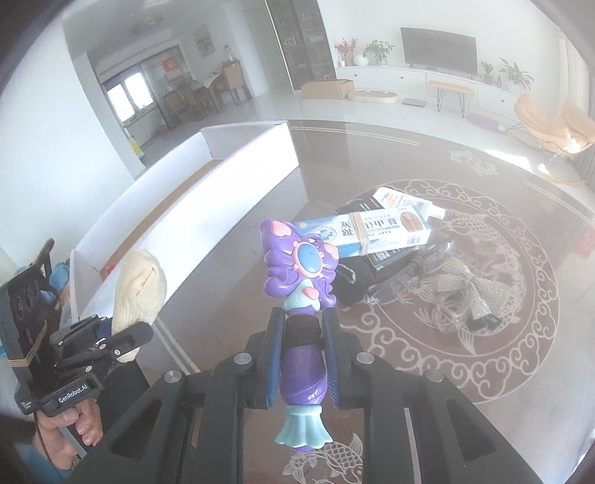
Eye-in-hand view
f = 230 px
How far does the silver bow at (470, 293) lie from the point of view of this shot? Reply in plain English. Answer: Its depth is about 16.1cm.
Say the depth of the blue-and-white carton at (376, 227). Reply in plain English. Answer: It's 21.8cm away.
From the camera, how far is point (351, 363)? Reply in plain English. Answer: It's about 7.5cm away.
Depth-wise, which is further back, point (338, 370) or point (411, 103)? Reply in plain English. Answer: It would be point (411, 103).
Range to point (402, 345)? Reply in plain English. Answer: It's about 19.3cm away.
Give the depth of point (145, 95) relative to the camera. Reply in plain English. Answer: 323.0cm.
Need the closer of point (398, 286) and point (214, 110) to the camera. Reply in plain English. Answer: Point (398, 286) is closer to the camera.
